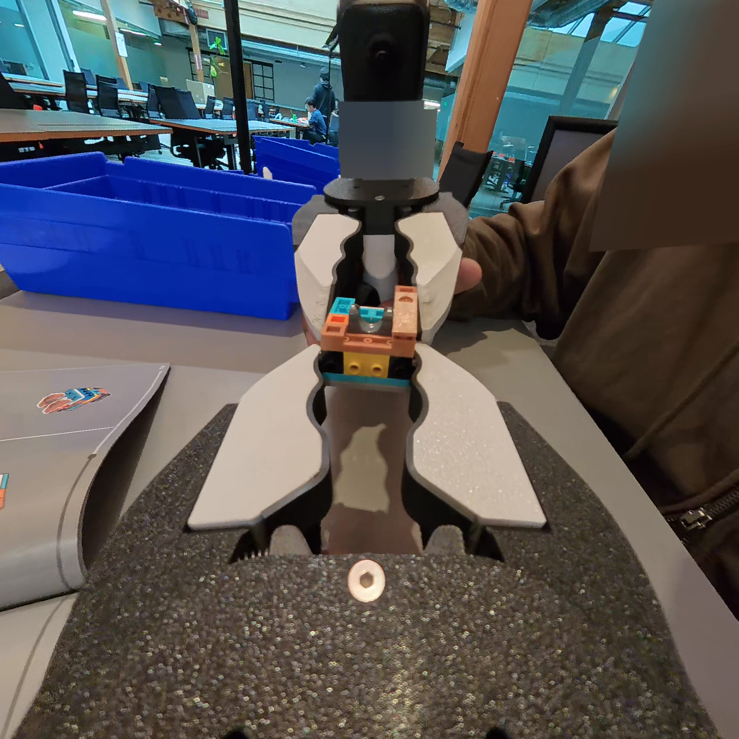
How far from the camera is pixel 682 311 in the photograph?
0.217m

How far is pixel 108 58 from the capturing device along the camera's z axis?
482.6cm

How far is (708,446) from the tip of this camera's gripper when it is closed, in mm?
234

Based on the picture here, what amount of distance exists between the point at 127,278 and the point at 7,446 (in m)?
0.199

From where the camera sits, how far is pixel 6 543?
123mm

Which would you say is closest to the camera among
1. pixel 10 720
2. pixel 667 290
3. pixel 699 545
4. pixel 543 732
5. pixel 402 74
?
pixel 543 732

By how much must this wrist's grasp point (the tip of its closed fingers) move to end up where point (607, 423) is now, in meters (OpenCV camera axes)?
(0.211, 0.057, 0.131)

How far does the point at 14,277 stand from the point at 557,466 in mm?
465

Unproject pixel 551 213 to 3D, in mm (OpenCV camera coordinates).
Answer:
(201, -172, 343)

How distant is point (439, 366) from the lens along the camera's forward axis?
10.9 cm

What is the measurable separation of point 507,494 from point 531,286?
0.374 m

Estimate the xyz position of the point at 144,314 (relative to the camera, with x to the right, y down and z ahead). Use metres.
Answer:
(-0.227, -0.055, 0.313)

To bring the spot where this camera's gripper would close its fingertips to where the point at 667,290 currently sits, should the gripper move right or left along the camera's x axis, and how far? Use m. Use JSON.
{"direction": "right", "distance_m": 0.219}

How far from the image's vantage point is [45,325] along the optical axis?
0.278 m

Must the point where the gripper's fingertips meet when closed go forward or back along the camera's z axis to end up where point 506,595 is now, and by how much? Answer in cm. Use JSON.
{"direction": "back", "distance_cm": 9.6}

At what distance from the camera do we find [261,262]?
291mm

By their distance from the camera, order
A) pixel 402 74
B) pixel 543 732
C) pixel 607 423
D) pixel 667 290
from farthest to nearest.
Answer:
pixel 607 423 > pixel 667 290 > pixel 402 74 > pixel 543 732

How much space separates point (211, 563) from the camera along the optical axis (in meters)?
0.056

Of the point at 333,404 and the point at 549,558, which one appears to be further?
the point at 333,404

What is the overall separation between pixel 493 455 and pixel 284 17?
7291 millimetres

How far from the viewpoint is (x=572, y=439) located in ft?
0.852

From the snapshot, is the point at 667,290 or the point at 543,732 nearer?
the point at 543,732

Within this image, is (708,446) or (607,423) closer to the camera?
(708,446)

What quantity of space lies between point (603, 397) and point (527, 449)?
10.30 inches

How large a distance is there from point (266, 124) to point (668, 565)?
5.968m

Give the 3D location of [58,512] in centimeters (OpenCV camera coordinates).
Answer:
(-13.1, 6.0, 13.1)

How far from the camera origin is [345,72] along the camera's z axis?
6.40 inches
